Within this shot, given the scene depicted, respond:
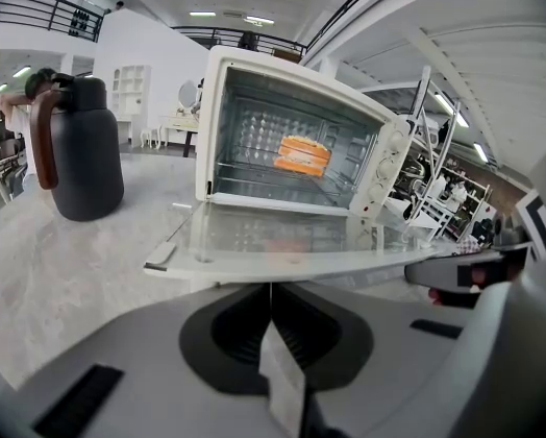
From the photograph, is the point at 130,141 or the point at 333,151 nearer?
the point at 333,151

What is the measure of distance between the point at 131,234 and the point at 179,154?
128.61 inches

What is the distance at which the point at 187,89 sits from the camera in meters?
2.362

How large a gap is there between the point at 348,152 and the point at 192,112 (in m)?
3.596

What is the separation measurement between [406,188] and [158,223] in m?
1.551

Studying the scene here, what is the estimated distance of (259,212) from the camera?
11.66 inches

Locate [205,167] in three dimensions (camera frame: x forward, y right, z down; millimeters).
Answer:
(227, -108, -81)

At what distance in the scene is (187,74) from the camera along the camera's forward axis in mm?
2184

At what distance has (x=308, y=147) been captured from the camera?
0.295m

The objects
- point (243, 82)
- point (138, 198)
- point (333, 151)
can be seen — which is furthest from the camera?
point (333, 151)

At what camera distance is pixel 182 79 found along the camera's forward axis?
7.292 feet

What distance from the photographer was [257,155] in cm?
46.5

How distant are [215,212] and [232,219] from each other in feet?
0.122

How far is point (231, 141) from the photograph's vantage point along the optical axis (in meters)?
0.419

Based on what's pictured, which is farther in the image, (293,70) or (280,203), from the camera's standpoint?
(280,203)

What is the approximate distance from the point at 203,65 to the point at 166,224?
13.067 feet

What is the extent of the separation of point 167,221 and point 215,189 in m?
0.101

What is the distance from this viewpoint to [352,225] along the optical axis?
33.1 centimetres

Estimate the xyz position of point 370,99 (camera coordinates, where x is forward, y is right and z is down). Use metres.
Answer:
(0.206, 0.179, -0.209)

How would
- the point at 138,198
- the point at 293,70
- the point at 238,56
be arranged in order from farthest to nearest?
the point at 138,198, the point at 293,70, the point at 238,56

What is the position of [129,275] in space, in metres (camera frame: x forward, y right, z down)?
(0.137, -0.162, 0.070)

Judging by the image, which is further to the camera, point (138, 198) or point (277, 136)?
point (277, 136)

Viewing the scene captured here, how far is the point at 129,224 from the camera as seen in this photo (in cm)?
19.2
